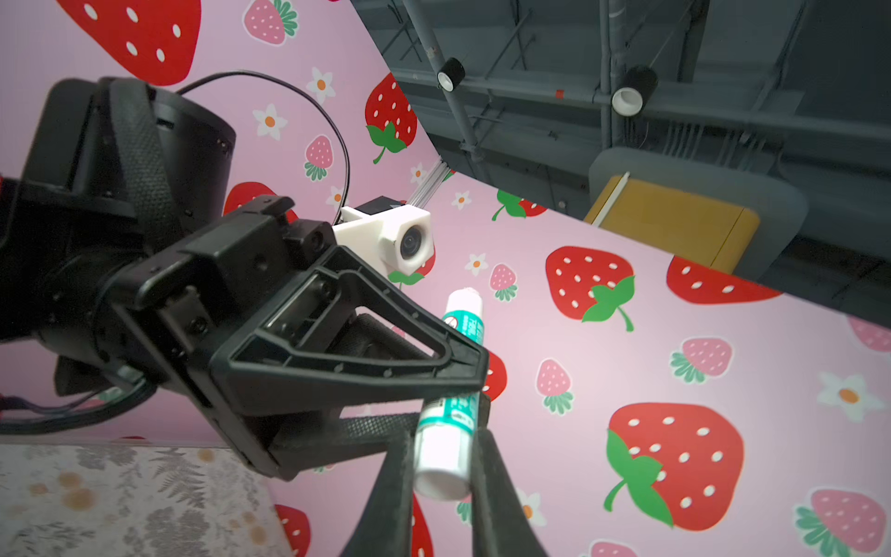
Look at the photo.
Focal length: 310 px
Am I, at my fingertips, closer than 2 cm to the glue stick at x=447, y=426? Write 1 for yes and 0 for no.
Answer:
1
